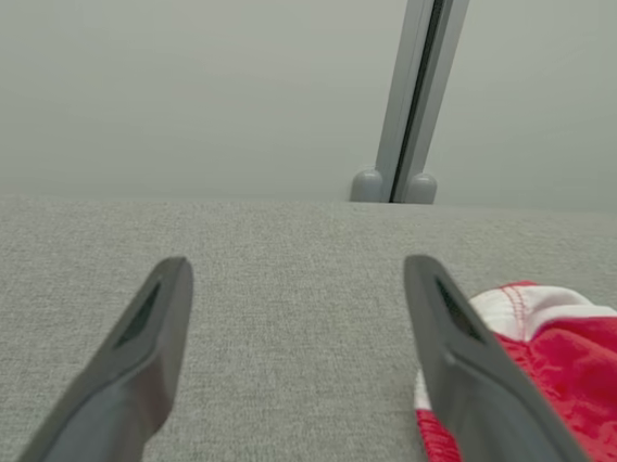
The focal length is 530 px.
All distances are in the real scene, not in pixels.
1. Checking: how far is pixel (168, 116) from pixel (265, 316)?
Roughly 43.7 cm in a straight line.
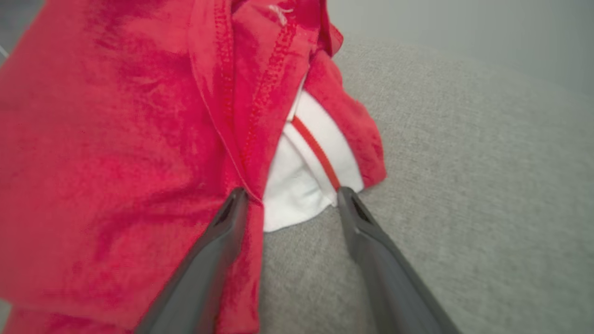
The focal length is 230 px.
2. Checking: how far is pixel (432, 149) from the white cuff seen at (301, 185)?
Roughly 7.1 cm in a straight line.
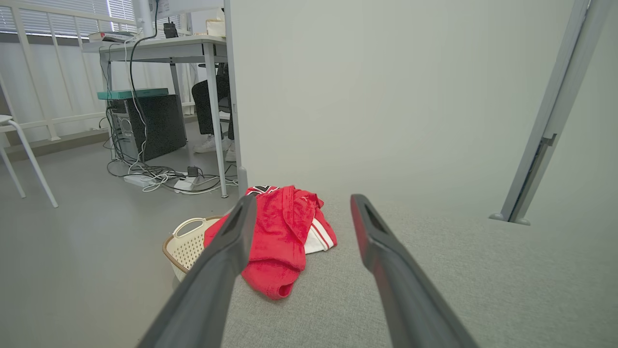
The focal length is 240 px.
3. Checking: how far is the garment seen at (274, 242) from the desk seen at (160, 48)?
Roughly 133.2 cm in a straight line.
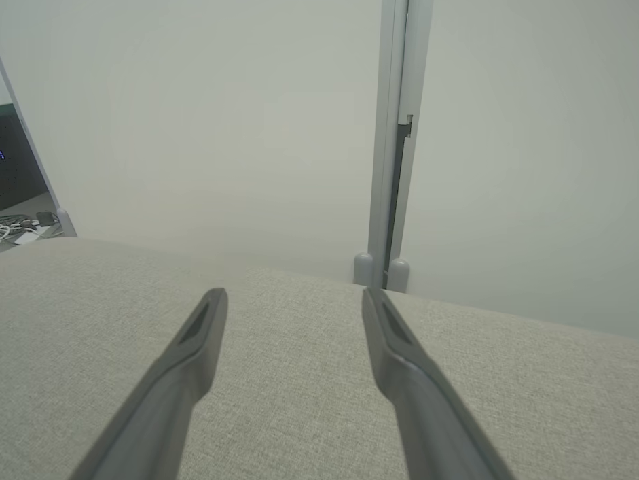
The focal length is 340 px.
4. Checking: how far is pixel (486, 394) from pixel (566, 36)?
Roughly 46.1 cm in a straight line.
